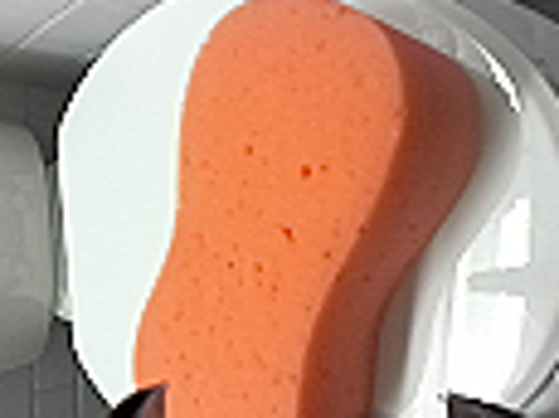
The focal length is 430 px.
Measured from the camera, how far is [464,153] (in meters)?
0.170

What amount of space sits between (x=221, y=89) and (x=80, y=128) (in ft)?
0.980

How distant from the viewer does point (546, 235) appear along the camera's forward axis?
168 millimetres

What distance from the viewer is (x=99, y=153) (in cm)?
39.6

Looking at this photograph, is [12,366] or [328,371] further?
[12,366]

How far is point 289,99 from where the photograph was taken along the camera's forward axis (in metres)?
0.162

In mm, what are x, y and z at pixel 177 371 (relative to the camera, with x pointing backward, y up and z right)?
(-210, -83, -52)

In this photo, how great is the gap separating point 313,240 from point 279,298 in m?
0.030

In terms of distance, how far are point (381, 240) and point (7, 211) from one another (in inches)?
20.02

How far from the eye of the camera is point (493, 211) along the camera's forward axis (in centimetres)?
17.9

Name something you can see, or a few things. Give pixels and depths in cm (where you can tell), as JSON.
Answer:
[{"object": "sponge", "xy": [298, 211], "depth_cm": 16.2}, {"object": "lid", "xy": [109, 226]}]

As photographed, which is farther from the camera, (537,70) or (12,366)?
(12,366)

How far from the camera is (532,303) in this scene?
17.1 cm

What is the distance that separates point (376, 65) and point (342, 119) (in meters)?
0.020

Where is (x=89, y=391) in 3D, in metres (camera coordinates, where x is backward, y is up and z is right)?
(-0.747, -0.338, -0.351)

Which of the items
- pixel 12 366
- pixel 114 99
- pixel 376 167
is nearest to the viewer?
pixel 376 167

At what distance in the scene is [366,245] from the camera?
0.515 feet

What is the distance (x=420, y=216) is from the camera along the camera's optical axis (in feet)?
0.563
